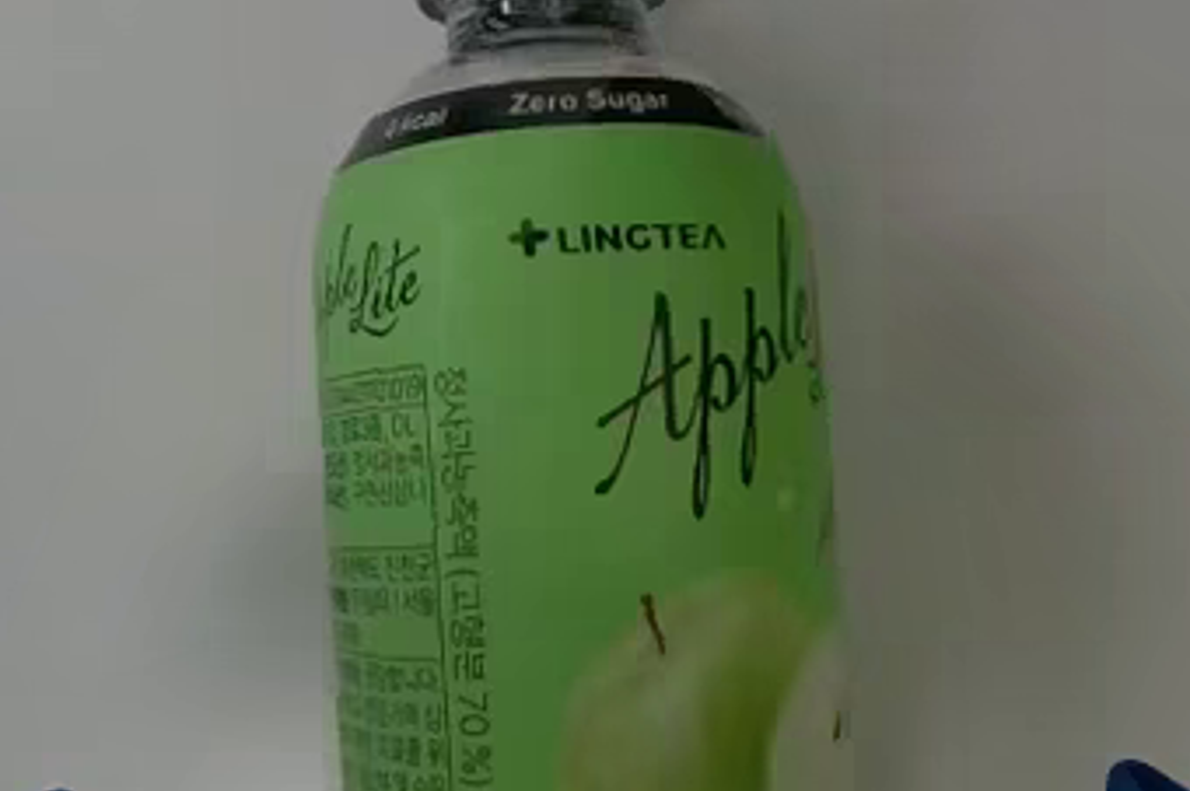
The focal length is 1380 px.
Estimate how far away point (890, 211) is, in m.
0.209
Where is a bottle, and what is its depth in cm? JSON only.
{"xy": [600, 754], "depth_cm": 14.4}
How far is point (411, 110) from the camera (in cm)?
15.6
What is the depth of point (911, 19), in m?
0.210
